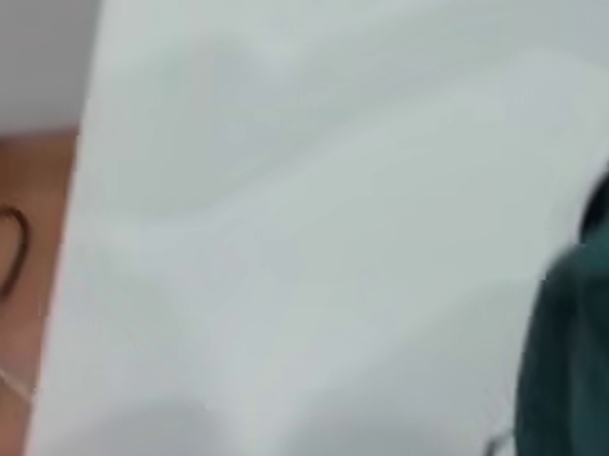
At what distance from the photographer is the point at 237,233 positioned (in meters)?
0.51

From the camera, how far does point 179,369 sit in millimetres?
459

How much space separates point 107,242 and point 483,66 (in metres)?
0.17

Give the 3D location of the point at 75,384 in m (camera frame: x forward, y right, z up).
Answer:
(0.462, -0.077, -0.053)

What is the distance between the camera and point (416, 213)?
496 millimetres

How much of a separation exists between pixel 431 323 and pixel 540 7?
0.19 metres

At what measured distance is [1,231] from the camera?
1689 mm

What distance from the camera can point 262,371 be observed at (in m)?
0.45

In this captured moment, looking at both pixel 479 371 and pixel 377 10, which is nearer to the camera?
pixel 479 371

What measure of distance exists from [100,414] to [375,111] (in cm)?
17.3

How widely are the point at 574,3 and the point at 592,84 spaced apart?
0.06 m

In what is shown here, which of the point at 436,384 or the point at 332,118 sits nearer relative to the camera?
the point at 436,384

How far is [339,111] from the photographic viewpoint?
0.55 meters

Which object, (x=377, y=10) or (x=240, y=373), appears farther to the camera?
(x=377, y=10)

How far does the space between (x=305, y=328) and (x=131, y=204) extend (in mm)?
104

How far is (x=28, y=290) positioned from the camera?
160.0 centimetres

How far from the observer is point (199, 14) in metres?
0.62

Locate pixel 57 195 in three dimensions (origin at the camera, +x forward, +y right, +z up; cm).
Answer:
(172.3, -30.9, 4.1)

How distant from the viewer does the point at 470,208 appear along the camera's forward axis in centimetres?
49.3

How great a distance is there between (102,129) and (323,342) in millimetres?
164

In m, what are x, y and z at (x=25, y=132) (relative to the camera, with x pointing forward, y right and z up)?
(1.770, -0.358, 0.124)
